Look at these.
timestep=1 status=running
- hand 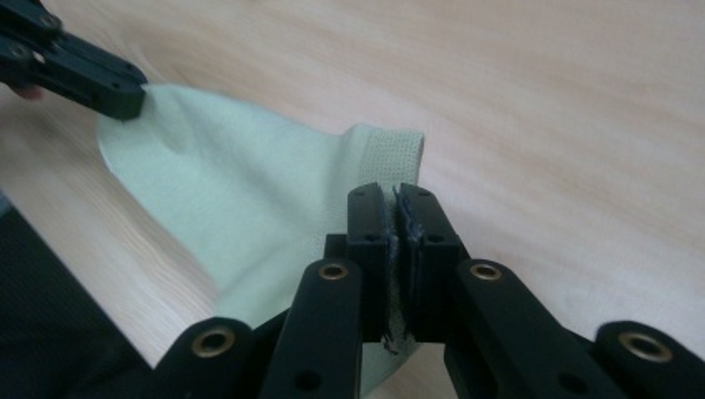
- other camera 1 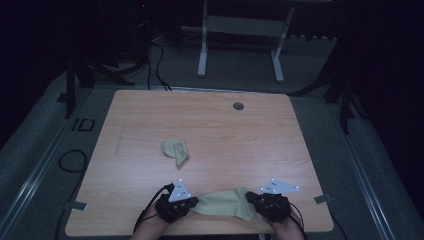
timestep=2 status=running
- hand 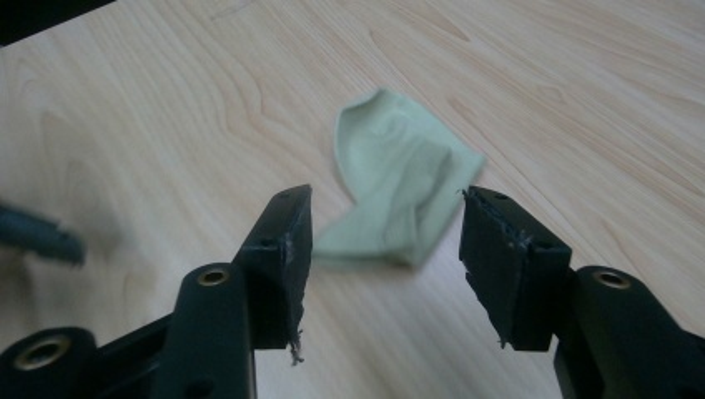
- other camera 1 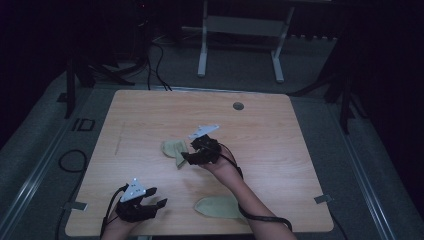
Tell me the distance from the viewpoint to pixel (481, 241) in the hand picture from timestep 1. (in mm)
163 millimeters
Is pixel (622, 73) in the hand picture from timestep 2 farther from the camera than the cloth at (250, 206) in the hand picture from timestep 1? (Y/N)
Y
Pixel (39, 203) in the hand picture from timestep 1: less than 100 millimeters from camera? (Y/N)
N
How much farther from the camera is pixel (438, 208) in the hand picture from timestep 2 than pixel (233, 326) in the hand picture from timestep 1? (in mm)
145 millimeters
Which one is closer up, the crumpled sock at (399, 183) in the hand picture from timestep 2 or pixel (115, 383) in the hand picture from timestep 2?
pixel (115, 383) in the hand picture from timestep 2
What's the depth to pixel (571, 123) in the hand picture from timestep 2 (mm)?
233 millimeters
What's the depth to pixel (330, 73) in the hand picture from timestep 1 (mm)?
226 millimeters
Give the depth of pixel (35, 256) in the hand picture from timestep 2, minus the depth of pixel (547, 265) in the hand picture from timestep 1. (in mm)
47 millimeters
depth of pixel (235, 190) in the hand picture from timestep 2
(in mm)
218 millimeters
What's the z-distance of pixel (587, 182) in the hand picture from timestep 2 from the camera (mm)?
212 millimeters
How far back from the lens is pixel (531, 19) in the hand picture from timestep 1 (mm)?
230 millimeters
